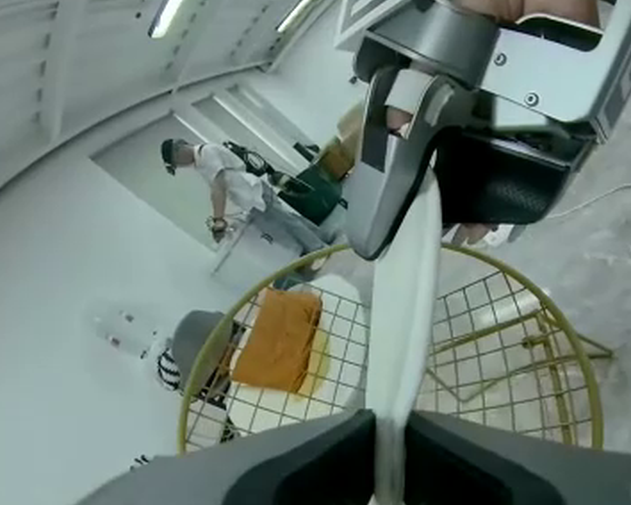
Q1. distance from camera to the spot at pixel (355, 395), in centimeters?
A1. 90.2 cm.

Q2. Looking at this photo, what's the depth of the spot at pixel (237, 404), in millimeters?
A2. 1242 mm.

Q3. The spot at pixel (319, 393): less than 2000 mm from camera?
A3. Yes.

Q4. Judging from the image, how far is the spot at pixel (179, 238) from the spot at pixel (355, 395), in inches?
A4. 94.0 in.

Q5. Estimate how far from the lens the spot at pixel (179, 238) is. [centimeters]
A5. 265.1 cm.

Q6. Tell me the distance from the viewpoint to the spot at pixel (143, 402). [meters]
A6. 1.750 m.

